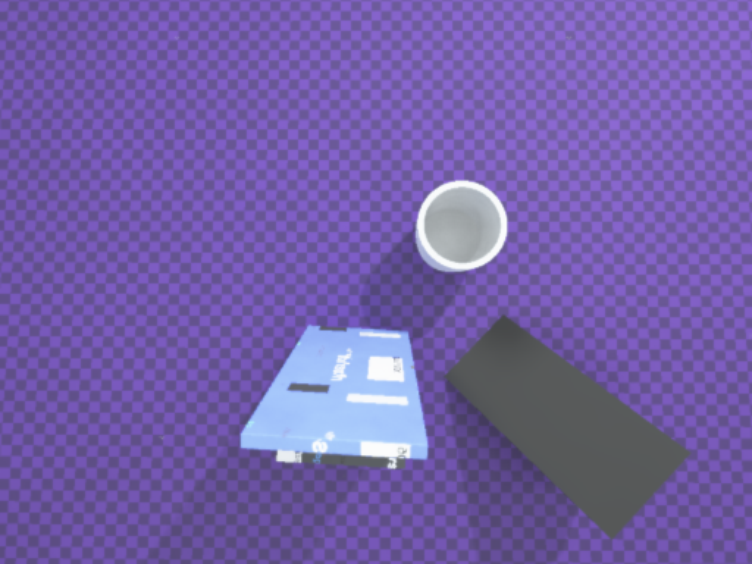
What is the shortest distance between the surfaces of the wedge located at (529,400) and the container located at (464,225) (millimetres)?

47

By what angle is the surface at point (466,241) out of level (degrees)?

0

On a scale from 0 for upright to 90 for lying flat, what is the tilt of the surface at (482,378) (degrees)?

52

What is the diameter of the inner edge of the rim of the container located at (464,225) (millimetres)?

52

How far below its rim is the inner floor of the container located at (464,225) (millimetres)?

52

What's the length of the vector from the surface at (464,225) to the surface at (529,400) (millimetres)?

139

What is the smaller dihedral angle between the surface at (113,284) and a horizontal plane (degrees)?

0

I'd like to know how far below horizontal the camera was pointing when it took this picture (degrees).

86

